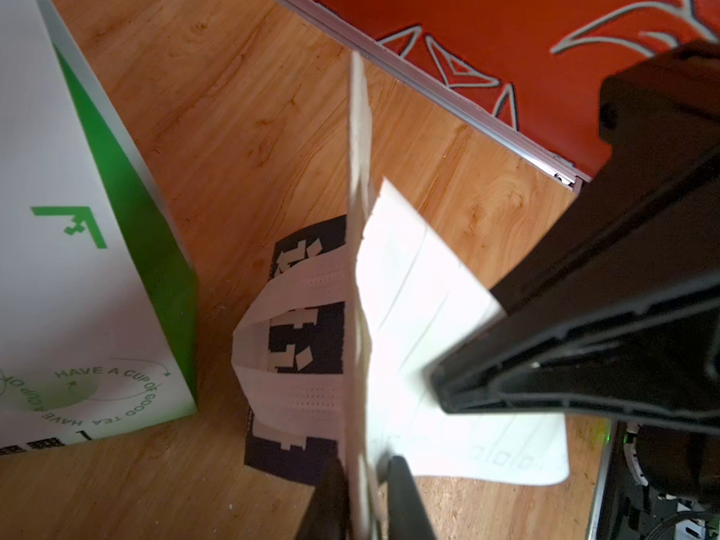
Input: What's the camera's distance to the spot at pixel (616, 250)?
Output: 7.5 centimeters
Input: What's the camera's distance to the spot at pixel (193, 64)?
Output: 37.8 centimeters
Input: What's the camera's distance to the spot at pixel (55, 122)?
Output: 11.5 centimeters
Input: What's the camera's distance to the spot at pixel (493, 306)?
Output: 8.6 centimeters
Input: What's the camera's distance to the spot at pixel (420, 36)?
Output: 47.3 centimeters
